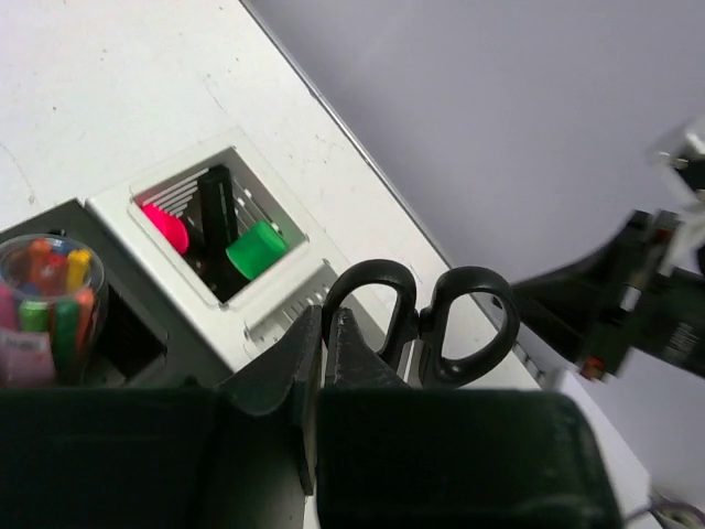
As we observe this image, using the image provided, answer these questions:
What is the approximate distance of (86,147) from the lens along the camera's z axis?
34.8cm

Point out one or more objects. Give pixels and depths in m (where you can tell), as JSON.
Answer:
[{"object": "white slotted pen holder", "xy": [281, 308]}, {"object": "pink label", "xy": [22, 358], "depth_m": 0.176}]

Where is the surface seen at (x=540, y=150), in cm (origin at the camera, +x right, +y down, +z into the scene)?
(21.6, -13.0, 47.4)

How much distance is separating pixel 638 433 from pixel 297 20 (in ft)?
2.44

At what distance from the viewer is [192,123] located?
41.1 centimetres

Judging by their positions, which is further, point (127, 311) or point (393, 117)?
point (393, 117)

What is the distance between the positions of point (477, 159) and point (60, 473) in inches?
21.15

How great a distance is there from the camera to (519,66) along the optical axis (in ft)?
1.45

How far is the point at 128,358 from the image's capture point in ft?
0.71

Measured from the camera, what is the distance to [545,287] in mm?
307

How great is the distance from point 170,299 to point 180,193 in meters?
0.08

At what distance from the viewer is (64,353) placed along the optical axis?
0.605ft

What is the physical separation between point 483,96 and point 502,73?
0.03 m

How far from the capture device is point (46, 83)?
34.7cm

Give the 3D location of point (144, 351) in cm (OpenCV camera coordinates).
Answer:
(-9.9, 4.1, 21.3)

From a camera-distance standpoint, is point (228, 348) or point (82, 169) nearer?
point (228, 348)

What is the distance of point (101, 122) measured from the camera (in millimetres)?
362

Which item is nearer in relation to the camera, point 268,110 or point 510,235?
point 268,110
